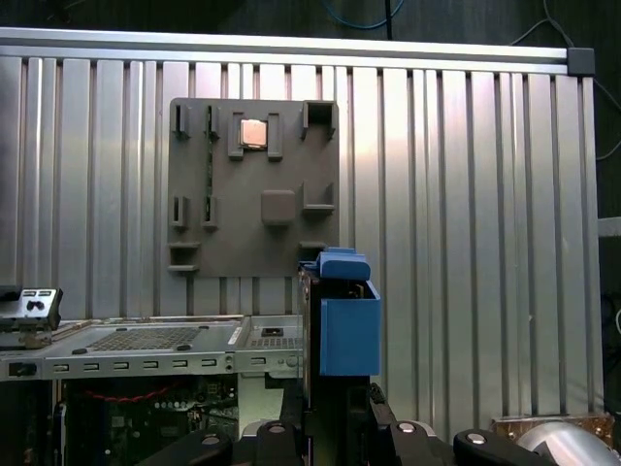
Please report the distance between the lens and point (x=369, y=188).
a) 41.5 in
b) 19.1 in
b)
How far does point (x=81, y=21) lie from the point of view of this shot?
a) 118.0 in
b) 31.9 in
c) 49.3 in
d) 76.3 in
c)
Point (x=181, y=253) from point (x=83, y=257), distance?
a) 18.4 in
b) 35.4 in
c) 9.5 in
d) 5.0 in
d)
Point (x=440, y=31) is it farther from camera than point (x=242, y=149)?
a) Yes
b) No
a)
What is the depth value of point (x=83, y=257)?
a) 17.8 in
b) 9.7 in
a)
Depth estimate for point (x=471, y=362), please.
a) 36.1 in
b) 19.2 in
b)
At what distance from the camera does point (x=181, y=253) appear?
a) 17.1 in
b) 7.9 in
a)
